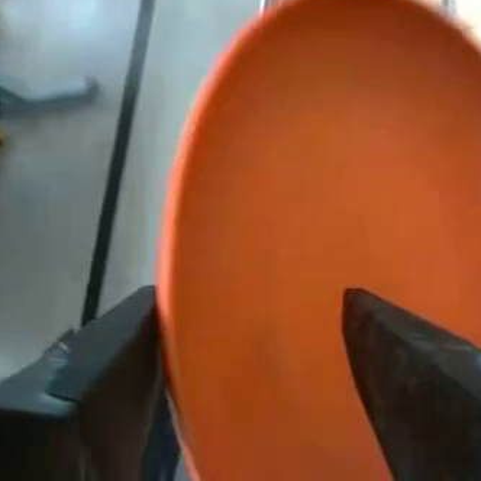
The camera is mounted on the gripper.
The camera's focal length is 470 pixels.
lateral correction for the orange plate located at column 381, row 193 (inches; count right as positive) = 1.8
